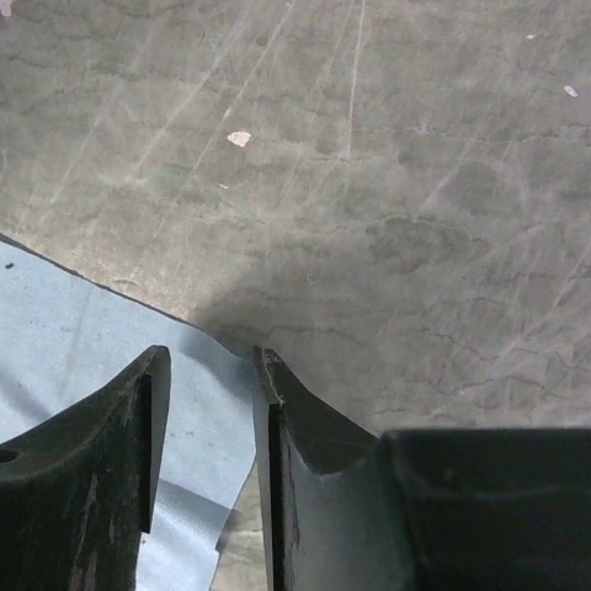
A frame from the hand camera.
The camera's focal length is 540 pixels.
**Question for the scene: gripper goes 5 centimeters ahead in its facing direction — is the light blue cloth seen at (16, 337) still beyond it? Answer yes or no.**
no

**What's the horizontal offset of the light blue cloth from the tool tip in this view?**
6.5 centimeters left

